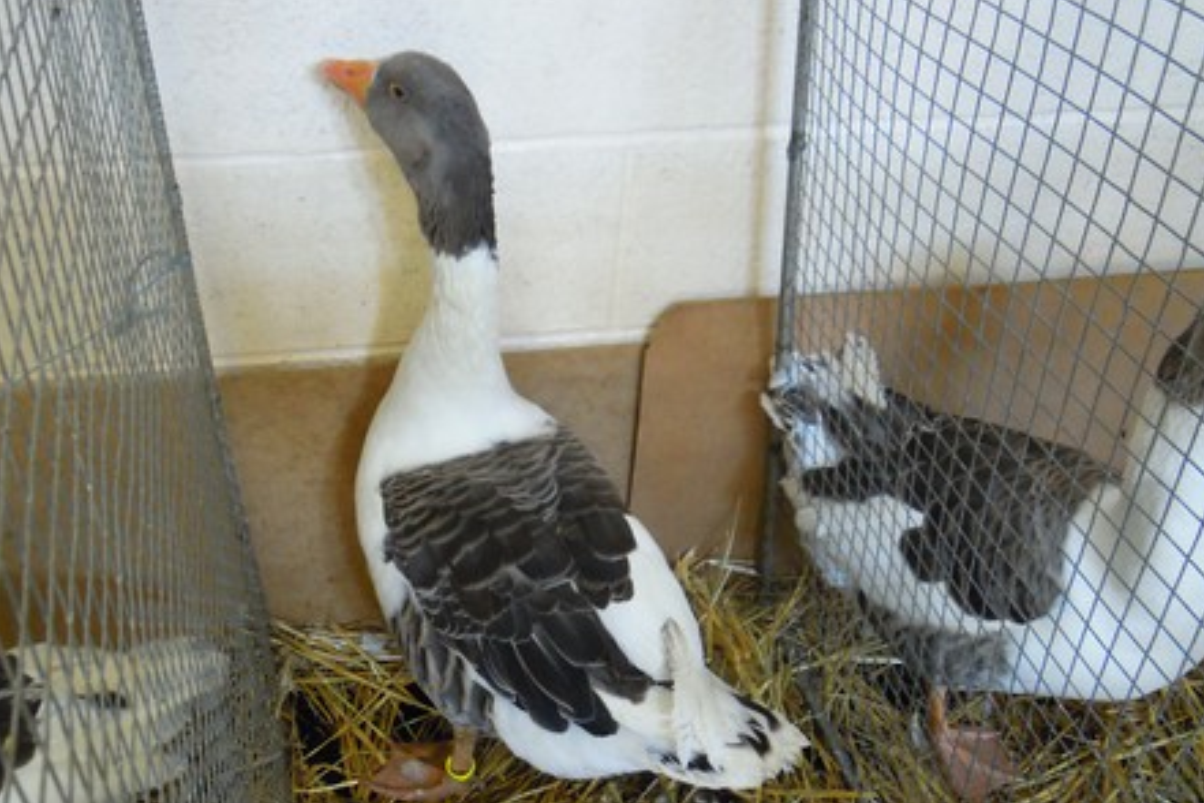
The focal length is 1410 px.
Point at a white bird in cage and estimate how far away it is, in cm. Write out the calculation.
Location: (520, 523)
Endpoints: (356, 64), (607, 774)
Span in pixels = √((607 - 356)² + (774 - 64)²) = 753 px
Physical span ≈ 70.0 cm
Depth = focal length × physical span / span in pixels = 1410 × 70.0 / 753 = 131.1 cm
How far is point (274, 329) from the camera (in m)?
1.46
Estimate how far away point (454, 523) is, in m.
1.33
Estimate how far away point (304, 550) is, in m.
1.63
